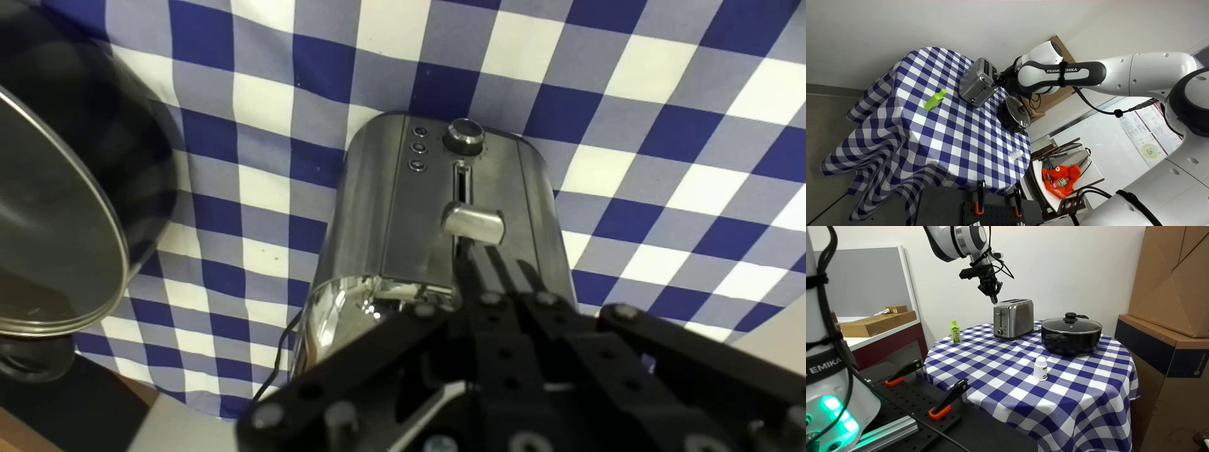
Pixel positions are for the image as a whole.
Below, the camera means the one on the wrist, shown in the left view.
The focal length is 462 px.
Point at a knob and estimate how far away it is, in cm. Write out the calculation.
Pixel: (465, 135)
Edges: (447, 129), (482, 145)
Size in the image = √((482 − 447)² + (145 − 129)²) = 38 px
True size ≈ 2.6 cm
Depth = focal length × true size ÷ size in the image = 462 × 2.6 ÷ 38 = 31.6 cm
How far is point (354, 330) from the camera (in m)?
0.21
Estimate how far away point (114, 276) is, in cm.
33.8
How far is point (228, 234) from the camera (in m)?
0.43
